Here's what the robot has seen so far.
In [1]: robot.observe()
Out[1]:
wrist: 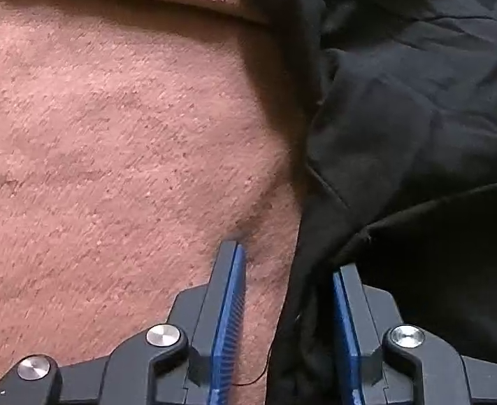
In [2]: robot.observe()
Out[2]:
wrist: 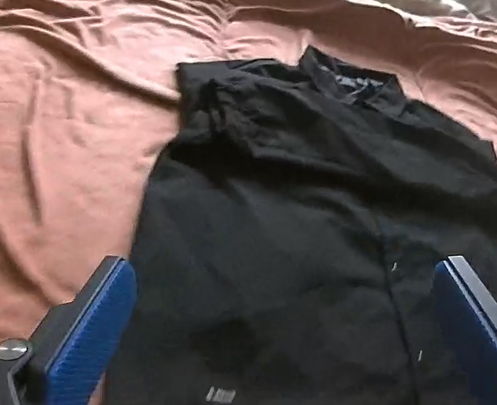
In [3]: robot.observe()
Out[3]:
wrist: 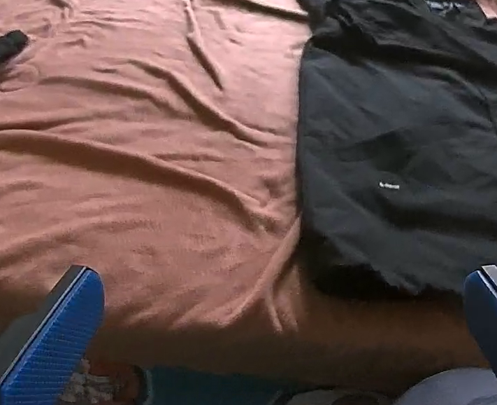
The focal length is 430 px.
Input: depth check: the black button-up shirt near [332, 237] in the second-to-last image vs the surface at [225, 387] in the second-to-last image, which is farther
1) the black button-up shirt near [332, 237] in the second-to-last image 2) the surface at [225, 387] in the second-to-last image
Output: 1) the black button-up shirt near [332, 237] in the second-to-last image
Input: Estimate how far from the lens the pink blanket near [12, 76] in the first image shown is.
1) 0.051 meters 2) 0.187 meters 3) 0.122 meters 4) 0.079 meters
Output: 3) 0.122 meters
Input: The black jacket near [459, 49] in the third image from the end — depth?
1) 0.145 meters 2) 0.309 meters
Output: 1) 0.145 meters
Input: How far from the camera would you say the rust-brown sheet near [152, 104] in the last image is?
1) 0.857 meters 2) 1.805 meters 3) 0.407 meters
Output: 3) 0.407 meters
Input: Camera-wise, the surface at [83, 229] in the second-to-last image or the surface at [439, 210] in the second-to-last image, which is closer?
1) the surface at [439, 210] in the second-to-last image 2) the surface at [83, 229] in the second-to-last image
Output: 2) the surface at [83, 229] in the second-to-last image
